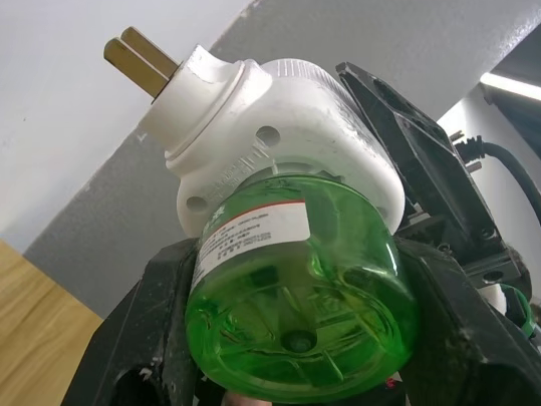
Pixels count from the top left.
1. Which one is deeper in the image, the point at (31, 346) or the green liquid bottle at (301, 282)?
the point at (31, 346)
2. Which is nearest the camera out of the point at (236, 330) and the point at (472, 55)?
the point at (236, 330)
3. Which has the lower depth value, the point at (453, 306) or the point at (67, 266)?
the point at (453, 306)
